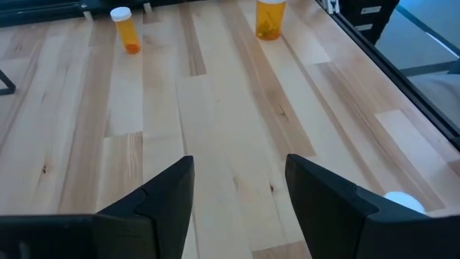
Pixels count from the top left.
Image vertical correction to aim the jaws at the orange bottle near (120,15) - Up.
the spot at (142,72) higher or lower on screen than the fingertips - Higher.
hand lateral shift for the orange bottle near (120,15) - 14.0cm to the left.
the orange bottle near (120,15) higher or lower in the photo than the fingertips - Higher.
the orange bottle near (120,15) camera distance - 33.1cm.
